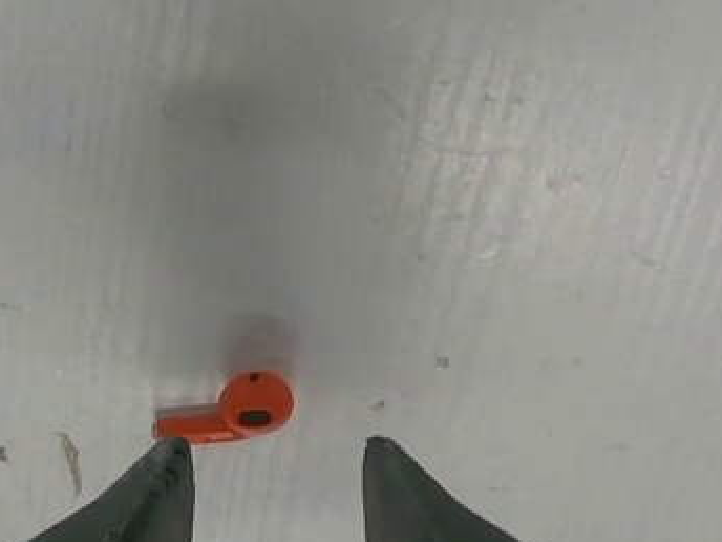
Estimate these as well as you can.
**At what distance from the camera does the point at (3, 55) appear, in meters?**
Roughly 0.153 m.

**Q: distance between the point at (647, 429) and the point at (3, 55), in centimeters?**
Best guess: 15.6 cm.

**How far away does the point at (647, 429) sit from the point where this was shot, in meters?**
The camera is 0.187 m from the point at (647, 429).

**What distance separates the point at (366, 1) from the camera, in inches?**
Estimated at 6.2 in.

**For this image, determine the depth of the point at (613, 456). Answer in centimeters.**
Estimated at 18.8 cm.

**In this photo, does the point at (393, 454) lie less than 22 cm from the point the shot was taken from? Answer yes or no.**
Yes.

